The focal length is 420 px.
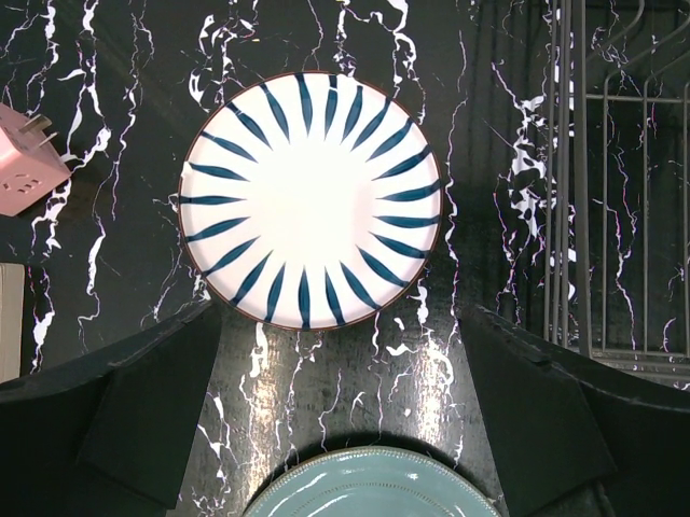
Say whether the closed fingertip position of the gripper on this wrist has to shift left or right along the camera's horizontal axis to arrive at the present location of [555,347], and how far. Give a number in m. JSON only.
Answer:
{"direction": "right", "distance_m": 0.055}

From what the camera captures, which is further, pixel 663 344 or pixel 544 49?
pixel 544 49

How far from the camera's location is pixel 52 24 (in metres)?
0.361

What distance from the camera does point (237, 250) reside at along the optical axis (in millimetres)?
329

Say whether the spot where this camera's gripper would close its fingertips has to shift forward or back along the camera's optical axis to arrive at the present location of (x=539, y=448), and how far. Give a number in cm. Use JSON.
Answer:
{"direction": "back", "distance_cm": 5.6}

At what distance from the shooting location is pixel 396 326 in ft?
1.079

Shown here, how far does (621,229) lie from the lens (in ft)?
1.086

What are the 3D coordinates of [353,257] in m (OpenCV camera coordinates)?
(0.005, -0.003, 0.327)

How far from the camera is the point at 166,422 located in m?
0.106

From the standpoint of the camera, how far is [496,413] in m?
0.118

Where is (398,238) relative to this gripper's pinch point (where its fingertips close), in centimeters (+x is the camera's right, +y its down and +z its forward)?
(4.2, -3.8, 17.6)

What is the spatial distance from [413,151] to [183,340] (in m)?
0.258

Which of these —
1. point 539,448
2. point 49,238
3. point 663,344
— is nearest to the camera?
point 539,448

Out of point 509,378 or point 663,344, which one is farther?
point 663,344

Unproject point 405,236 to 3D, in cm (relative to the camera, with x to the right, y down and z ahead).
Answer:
(4.6, -2.0, 32.5)

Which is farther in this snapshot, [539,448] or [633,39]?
[633,39]

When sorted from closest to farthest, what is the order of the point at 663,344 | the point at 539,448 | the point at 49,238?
1. the point at 539,448
2. the point at 663,344
3. the point at 49,238

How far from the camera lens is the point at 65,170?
34.0 cm

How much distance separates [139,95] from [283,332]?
0.769 ft

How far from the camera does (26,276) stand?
0.340 meters

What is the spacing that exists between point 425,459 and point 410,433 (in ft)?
0.082

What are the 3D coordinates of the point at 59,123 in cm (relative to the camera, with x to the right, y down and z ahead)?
(-24.3, -11.8, 35.2)

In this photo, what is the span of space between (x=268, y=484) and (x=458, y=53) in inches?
14.91

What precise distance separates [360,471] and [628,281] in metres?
0.253

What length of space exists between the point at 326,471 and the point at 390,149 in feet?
0.813

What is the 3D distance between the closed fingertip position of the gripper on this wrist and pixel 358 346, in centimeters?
18.5

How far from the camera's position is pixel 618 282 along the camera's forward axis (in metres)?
0.327
